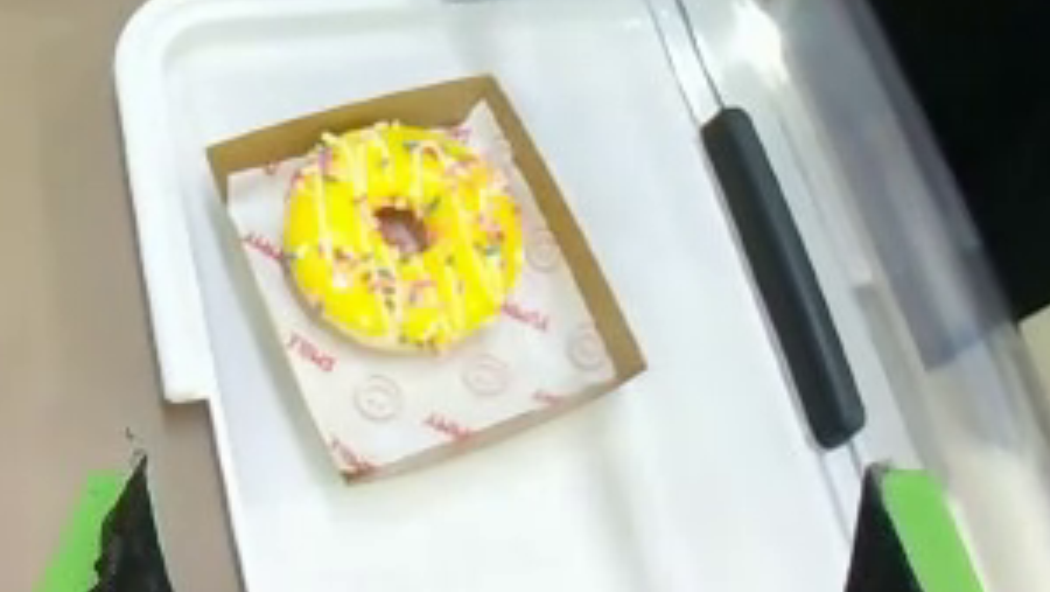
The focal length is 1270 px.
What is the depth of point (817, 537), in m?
0.490
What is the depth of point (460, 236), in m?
0.486
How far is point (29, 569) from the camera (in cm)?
41.0
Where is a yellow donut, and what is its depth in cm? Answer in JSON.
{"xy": [397, 215], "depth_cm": 48.6}
